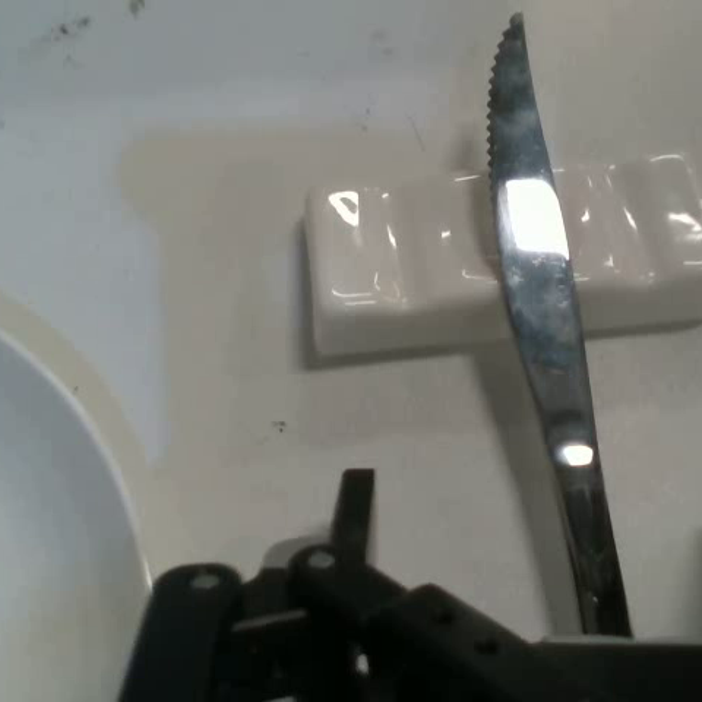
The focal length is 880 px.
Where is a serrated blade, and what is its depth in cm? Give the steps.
Location: (527, 211)
Edges: (515, 334), (579, 324)
Size in pixels = sqrt((579 - 515)^2 + (334 - 324)^2) = 65 px
Actual size: about 1.4 cm
Distance = focal length * actual size / size in pixels = 880 * 1.4 / 65 = 19.0 cm
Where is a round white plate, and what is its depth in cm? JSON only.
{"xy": [40, 571], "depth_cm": 18.1}
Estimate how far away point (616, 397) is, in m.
0.212
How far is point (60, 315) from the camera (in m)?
0.213
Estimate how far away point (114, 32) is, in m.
0.245
